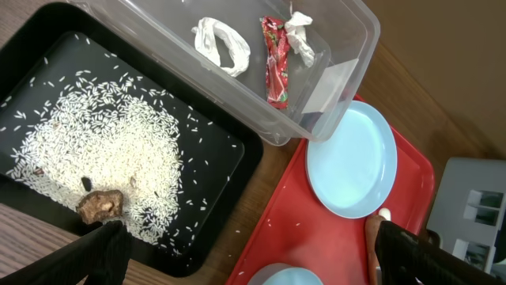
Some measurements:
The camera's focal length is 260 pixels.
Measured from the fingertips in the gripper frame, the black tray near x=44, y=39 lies 213 mm left, 54 mm up and 208 mm forward.
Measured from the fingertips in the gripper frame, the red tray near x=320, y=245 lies 104 mm right, 242 mm down and 213 mm forward.
